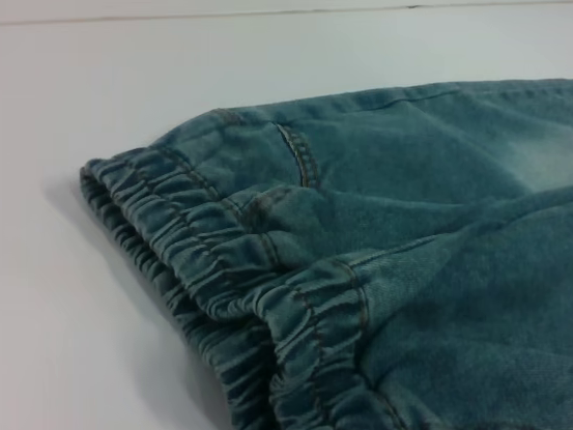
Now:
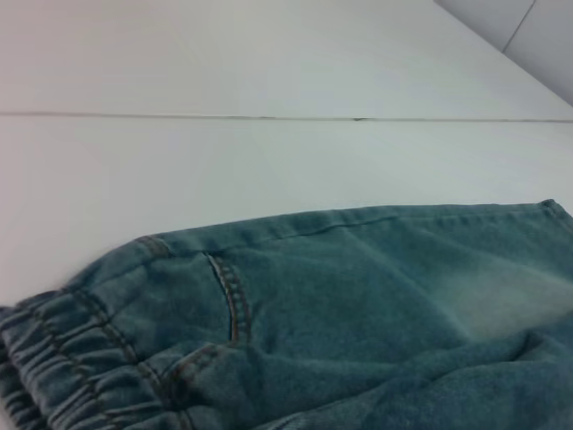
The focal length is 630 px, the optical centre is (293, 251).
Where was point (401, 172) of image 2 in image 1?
[462, 54]
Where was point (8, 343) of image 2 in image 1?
[109, 185]
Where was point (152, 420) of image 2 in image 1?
[237, 240]
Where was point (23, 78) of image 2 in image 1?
out of view
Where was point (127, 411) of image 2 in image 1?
[216, 235]
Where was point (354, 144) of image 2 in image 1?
[413, 30]
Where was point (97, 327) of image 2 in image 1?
[183, 174]
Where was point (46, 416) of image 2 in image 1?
[147, 239]
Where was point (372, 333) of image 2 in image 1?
[437, 188]
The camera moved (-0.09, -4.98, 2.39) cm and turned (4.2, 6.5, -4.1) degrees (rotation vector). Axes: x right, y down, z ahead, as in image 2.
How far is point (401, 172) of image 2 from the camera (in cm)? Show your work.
In image 1: (462, 54)
Lens distortion: small
With the camera's turn undone = (462, 54) rotated by (-4.2, -6.5, 4.1) degrees = (396, 117)
Disparity in y = 117 - 172 = -55 px
Pixels from centre = 117 - 251 = -134 px
Depth = (focal length · move down - pixels from centre · move ahead) / disparity = (630 · (-4.98) - (-134) · 2.39) / (-55) = (-3137.4 - (-320.26)) / (-55) = -2817.14 / (-55) = 51.2 cm
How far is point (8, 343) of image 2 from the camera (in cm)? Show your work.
In image 1: (109, 185)
Lens distortion: small
With the camera's turn undone = (109, 185) rotated by (-4.2, -6.5, 4.1) degrees = (34, 214)
Disparity in y = 214 - 343 = -129 px
Pixels from centre = 214 - 251 = -37 px
Depth = (focal length · move down - pixels from centre · move ahead) / disparity = (630 · (-4.98) - (-37) · 2.39) / (-129) = (-3137.4 - (-88.43)) / (-129) = -3048.97 / (-129) = 23.6 cm
